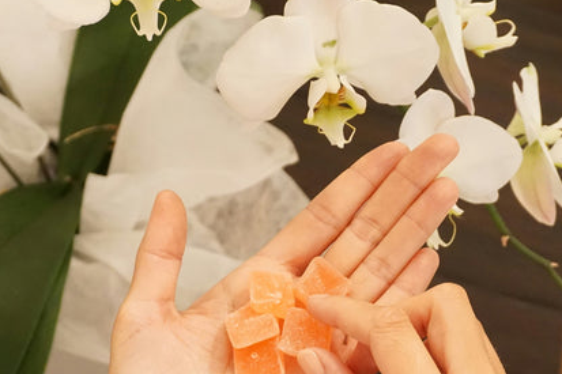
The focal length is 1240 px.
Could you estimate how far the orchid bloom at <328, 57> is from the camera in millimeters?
583 millimetres
